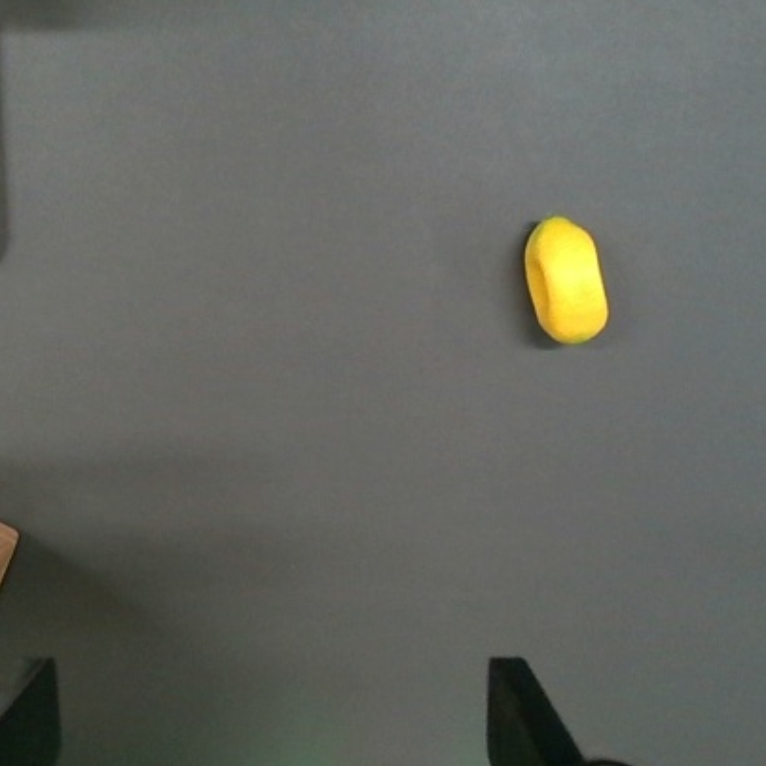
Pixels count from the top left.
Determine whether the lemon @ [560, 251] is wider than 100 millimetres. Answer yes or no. No.
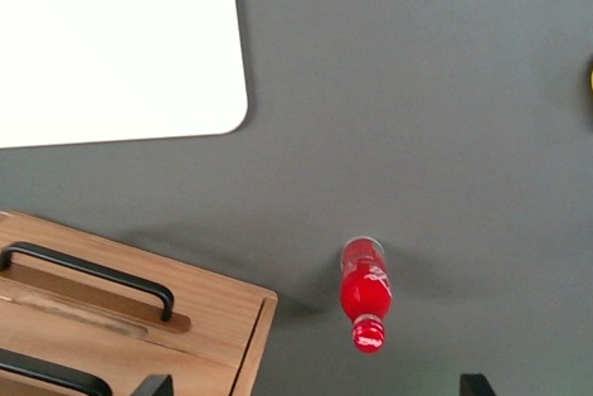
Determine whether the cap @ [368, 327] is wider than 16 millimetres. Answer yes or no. Yes.
